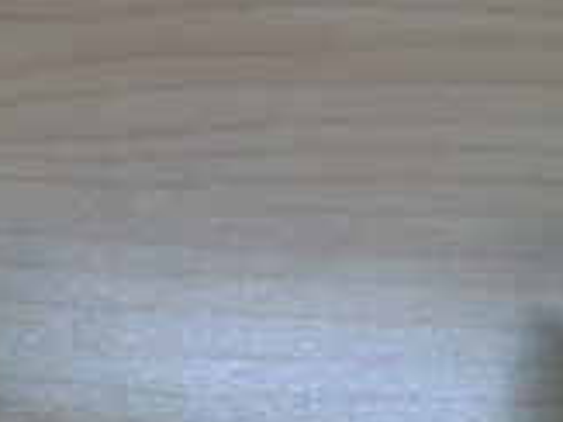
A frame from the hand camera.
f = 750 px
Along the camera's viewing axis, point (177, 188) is 11.3 centimeters out.
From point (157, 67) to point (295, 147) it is 2.7 centimeters.
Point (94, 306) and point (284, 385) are 2.8 centimeters apart.
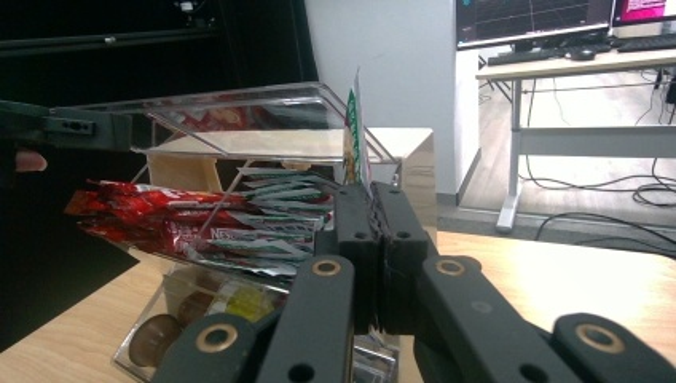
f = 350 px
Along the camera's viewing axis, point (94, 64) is 115.4 centimeters out.
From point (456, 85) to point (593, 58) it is 59.0 centimeters.
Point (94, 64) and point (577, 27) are 190.5 centimeters apart.
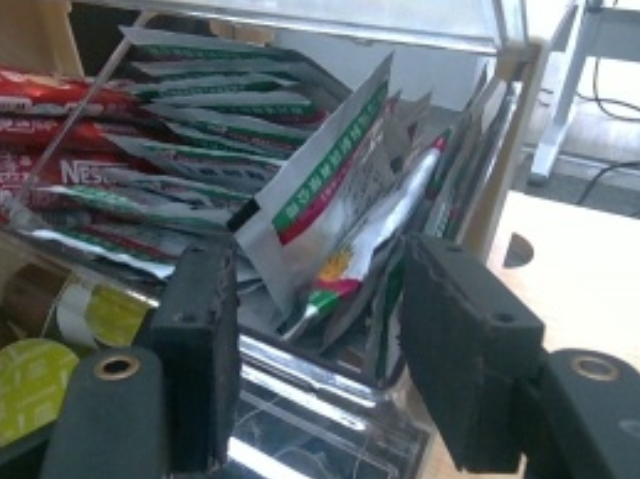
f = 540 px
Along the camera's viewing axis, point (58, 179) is 17.3 centimeters out.
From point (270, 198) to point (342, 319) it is 3.6 centimeters.
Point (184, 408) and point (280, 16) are 13.0 centimeters apart.
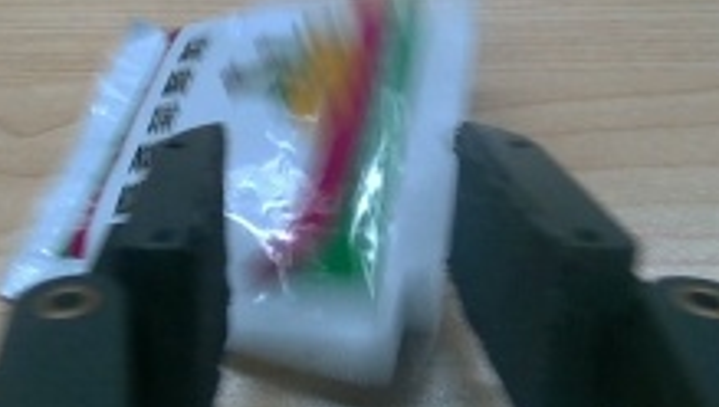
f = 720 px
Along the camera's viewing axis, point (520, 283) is 8.1 centimeters out.
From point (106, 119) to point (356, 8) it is 5.8 centimeters.
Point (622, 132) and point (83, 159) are 10.9 centimeters apart.
